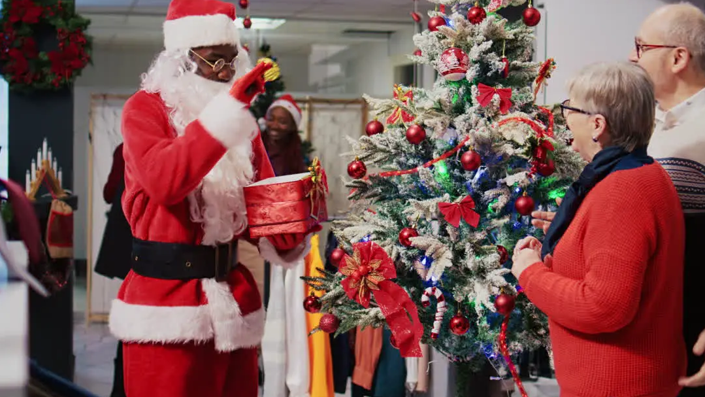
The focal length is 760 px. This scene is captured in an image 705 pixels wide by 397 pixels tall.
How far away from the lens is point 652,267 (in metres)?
1.57

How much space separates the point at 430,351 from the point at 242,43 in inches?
209

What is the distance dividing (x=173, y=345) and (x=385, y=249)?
0.80m

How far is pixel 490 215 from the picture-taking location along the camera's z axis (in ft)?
8.48

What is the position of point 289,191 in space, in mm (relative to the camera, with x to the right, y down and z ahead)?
(-170, -20, 2067)

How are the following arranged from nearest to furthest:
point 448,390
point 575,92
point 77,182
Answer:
point 575,92 < point 448,390 < point 77,182

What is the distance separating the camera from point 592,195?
1.61 metres

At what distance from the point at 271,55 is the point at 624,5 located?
13.0 ft

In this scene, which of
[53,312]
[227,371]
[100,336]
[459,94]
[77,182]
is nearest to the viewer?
[227,371]

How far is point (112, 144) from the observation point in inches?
287

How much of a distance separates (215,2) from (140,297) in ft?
2.96

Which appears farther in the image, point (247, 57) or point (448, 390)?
point (448, 390)

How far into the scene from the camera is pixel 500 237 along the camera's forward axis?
8.44 feet

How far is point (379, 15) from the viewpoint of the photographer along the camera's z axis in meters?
7.55

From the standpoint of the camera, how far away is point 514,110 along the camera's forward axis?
102 inches

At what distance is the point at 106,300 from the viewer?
7.12m

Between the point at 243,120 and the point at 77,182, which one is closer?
the point at 243,120

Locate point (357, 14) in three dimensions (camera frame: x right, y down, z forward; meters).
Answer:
(0.05, -1.84, 7.54)

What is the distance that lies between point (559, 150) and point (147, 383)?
4.97ft

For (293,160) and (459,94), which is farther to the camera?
(293,160)

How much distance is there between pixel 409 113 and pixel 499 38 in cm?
40

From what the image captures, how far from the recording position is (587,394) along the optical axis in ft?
5.30

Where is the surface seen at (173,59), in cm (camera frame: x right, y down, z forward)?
(-52, -40, 220)
